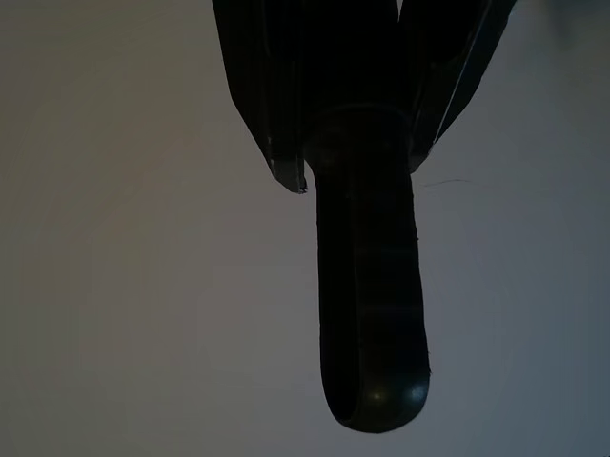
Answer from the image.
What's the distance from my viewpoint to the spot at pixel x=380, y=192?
6.3 cm
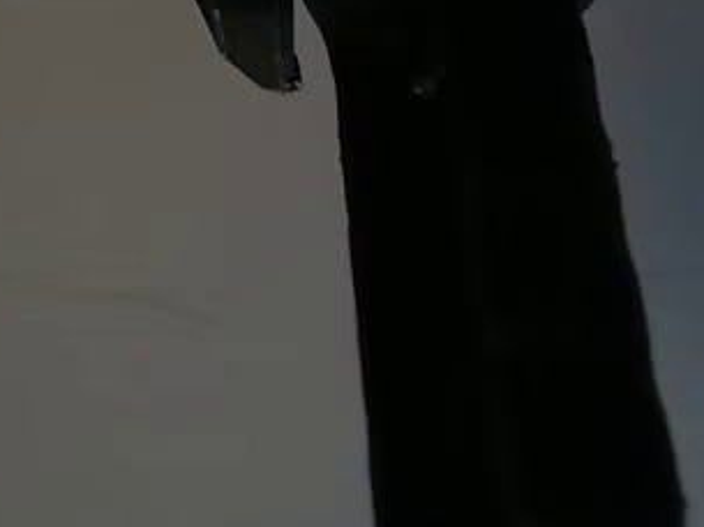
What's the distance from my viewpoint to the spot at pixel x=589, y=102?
6.1 cm
